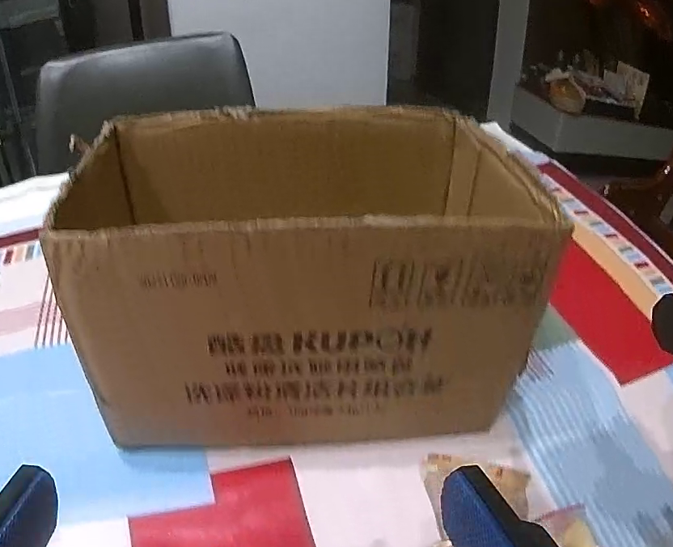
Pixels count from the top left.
Q: Is the spot at pixel (383, 212) in excess of 15 cm from the lens?
(A) No (B) Yes
A: (B)
Q: What's the camera's distance to the spot at pixel (480, 503)?
(A) 4.7 cm (B) 2.4 cm (C) 9.4 cm
A: (C)
Q: From where this photo was taken, how far away is the spot at pixel (459, 504)?
(A) 15.6 cm (B) 10.2 cm (C) 6.6 cm (D) 4.3 cm
A: (B)
Q: Nearer to camera: the spot at pixel (95, 371), or the spot at pixel (617, 111)?
(A) the spot at pixel (95, 371) (B) the spot at pixel (617, 111)
A: (A)
Q: In this photo, does the spot at pixel (533, 201) lie less than 50 cm from the point the shot was taken from?
(A) No (B) Yes
A: (B)
Q: Say the depth of the spot at pixel (188, 504).
(A) 3.5 cm (B) 6.6 cm (C) 12.7 cm (D) 24.2 cm
A: (D)
Q: The spot at pixel (188, 504) is how far from the spot at pixel (480, 503)?
(A) 5.9 cm (B) 20.1 cm (C) 8.9 cm (D) 13.4 cm
A: (B)
